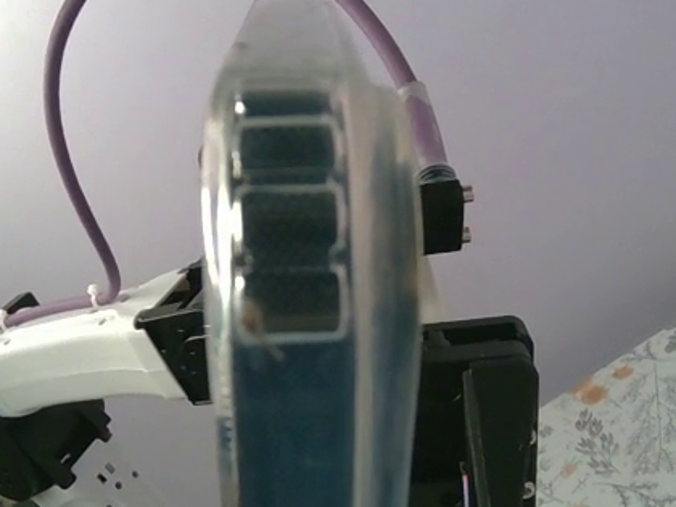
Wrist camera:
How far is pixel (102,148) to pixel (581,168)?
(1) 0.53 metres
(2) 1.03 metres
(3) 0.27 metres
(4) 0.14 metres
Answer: 1
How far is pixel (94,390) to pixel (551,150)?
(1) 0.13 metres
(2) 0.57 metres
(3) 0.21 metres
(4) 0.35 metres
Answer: 2
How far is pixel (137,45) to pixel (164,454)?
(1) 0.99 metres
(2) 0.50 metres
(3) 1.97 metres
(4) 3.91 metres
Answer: 2
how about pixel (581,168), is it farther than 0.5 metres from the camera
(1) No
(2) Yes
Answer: 2
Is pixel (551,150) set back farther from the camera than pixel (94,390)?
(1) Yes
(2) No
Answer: 1
